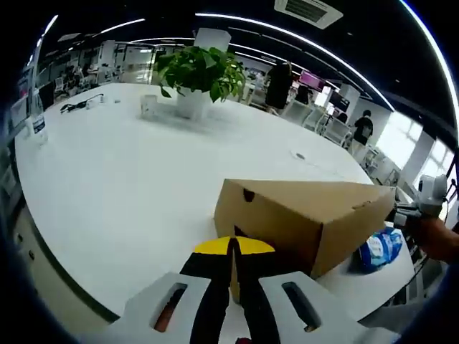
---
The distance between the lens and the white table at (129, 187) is 241 mm.
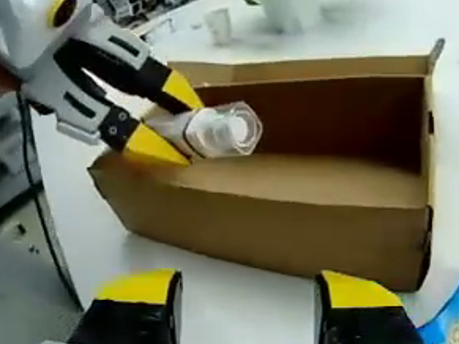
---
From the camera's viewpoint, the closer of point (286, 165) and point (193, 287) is point (193, 287).
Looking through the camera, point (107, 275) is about 312 mm away.
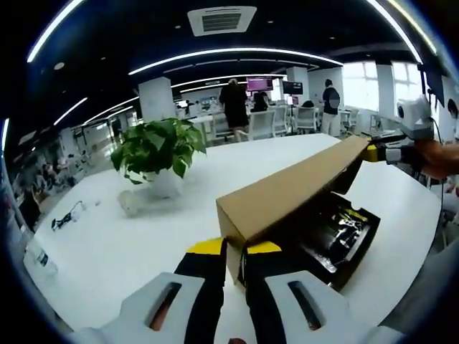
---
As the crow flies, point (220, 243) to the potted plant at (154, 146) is 369 mm.
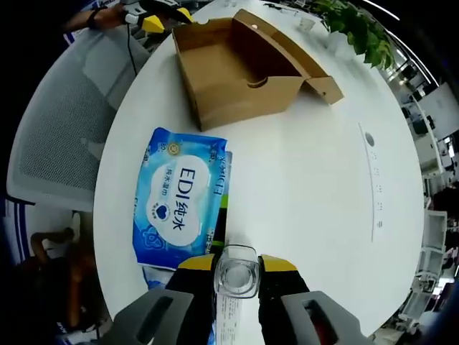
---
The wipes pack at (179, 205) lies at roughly 166 mm from the camera.
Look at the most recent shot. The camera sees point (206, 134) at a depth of 222 mm.
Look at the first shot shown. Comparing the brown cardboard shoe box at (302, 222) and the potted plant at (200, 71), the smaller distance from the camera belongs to the brown cardboard shoe box.
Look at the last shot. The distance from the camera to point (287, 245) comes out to 203 mm.
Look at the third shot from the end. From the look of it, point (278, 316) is 227 mm from the camera.
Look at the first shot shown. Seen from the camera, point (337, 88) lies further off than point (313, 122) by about 2478 mm.
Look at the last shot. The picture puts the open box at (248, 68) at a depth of 258 mm.
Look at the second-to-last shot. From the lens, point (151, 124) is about 408 mm away.
